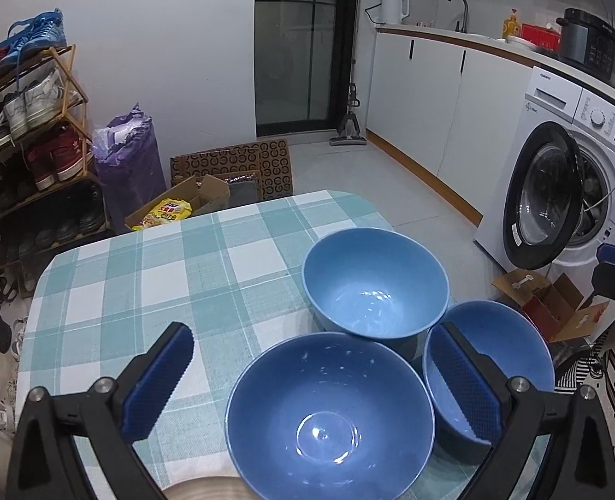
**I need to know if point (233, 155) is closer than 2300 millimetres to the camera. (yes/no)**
yes

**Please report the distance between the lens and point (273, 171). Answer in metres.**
Maybe 1.123 metres.

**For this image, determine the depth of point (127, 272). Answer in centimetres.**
That's 39.2 centimetres.

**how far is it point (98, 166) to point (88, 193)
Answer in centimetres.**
Looks like 28.2 centimetres.

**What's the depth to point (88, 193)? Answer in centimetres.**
Somewhere near 80.2 centimetres.

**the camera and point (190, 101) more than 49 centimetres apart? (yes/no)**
yes

